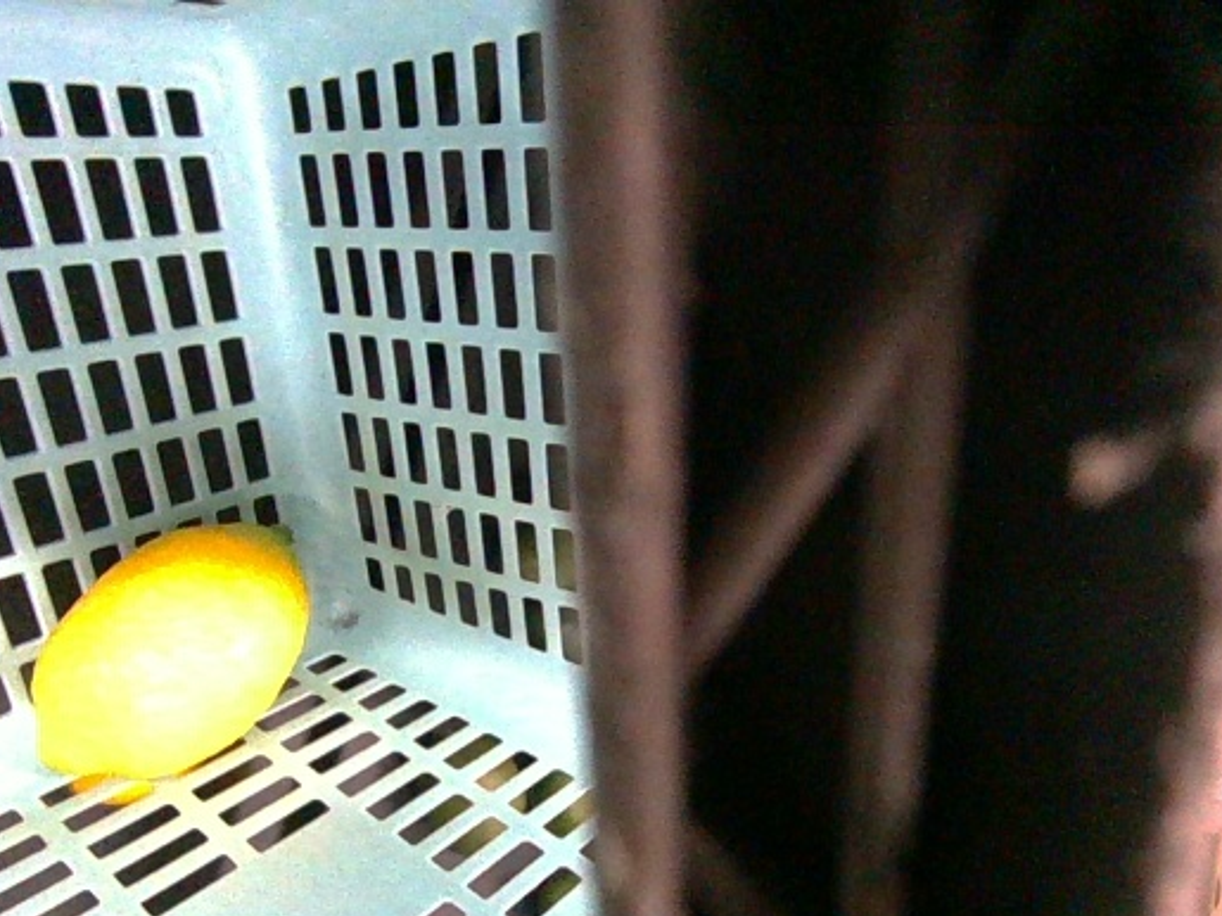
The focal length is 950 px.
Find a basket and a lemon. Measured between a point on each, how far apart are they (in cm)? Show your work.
Basket: at (240, 250), depth ≈ 29.8 cm
Lemon: at (176, 651), depth ≈ 27.2 cm
Difference in the image plane ≈ 12.5 cm
Depth difference = 29.8 - 27.2 = 2.6 cm
Straight-line distance = √(difference in the image plane² + depth difference²) = √(12.5² + 2.6²) = 12.8 cm
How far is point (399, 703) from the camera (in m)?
0.32
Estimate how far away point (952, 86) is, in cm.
5.9
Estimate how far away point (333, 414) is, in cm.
31.9
